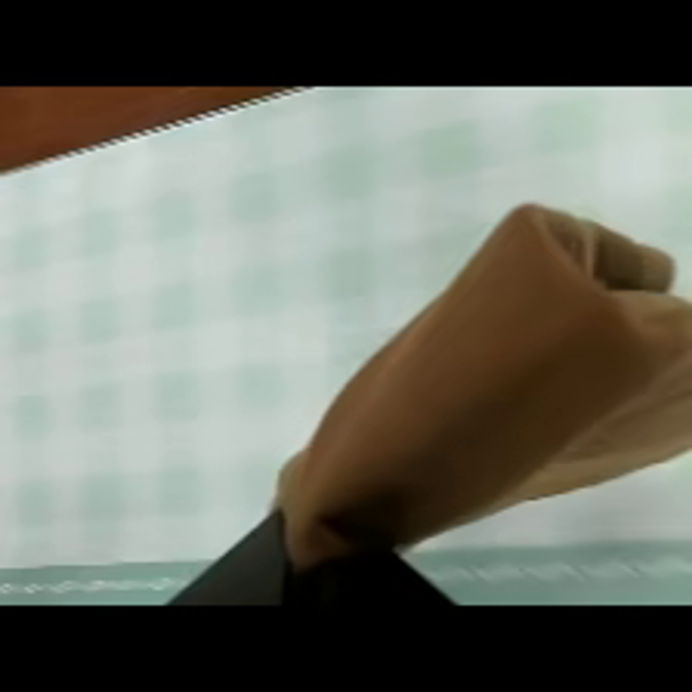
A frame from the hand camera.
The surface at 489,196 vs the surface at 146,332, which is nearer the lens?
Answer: The surface at 489,196
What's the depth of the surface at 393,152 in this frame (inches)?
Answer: Approximately 21.3 inches
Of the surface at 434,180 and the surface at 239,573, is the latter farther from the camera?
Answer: Nope
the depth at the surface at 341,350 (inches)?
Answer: Approximately 21.8 inches
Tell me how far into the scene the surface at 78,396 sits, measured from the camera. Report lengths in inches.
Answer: Approximately 25.8 inches
